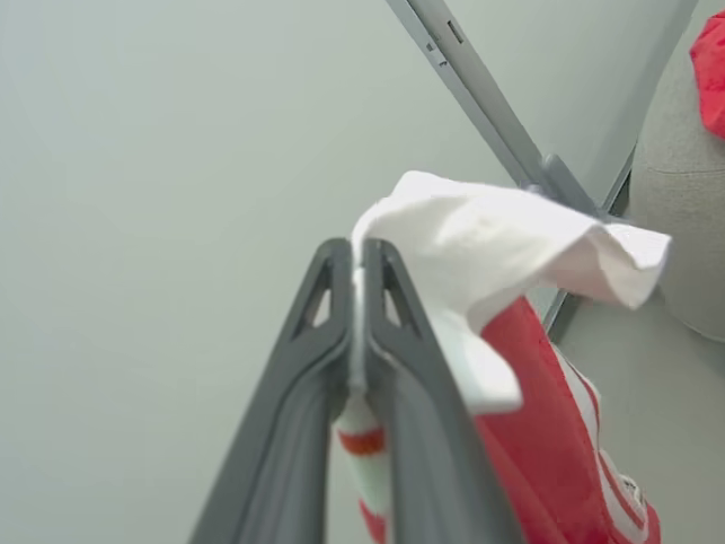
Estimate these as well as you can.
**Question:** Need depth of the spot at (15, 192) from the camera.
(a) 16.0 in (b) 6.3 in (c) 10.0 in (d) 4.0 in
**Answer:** a

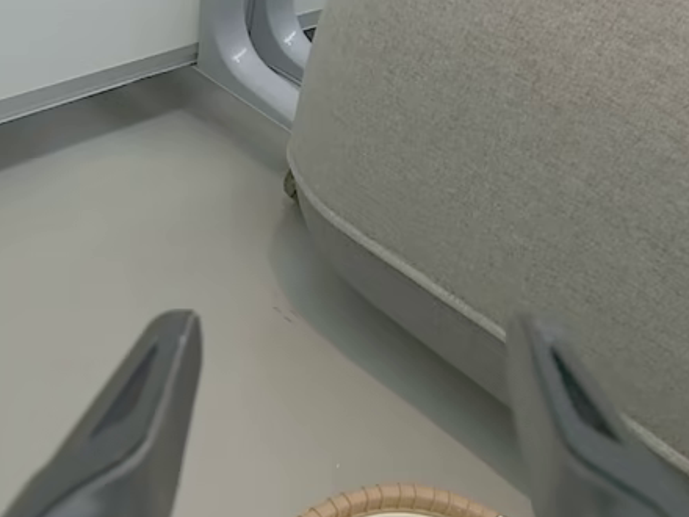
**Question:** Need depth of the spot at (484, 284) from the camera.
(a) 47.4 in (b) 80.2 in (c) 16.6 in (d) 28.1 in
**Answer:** c

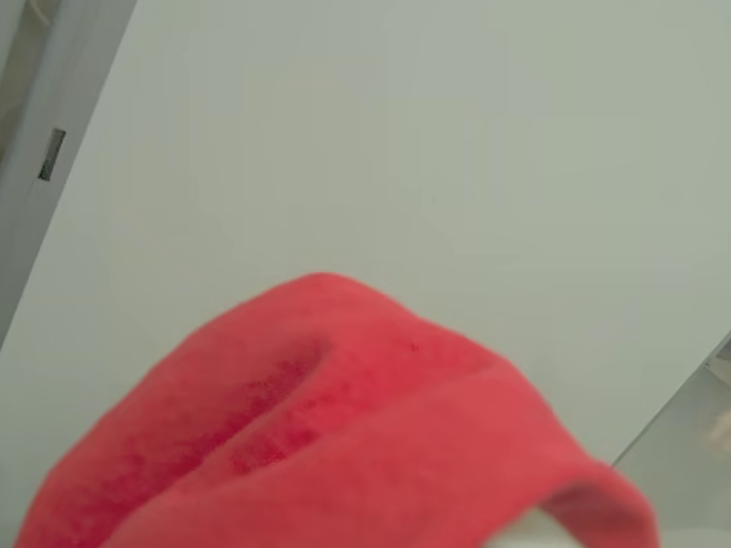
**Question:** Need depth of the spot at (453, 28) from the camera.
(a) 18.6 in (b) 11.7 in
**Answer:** a

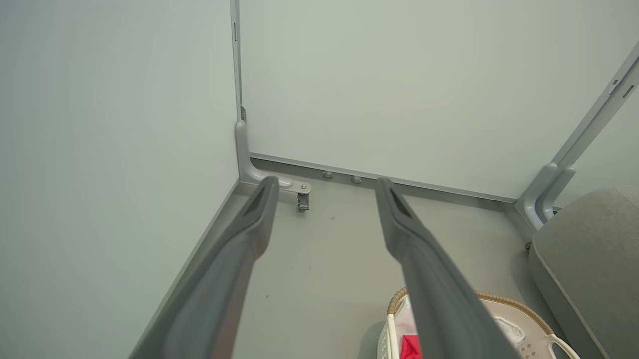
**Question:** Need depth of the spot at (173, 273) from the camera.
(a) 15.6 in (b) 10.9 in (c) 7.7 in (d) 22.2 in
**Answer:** a

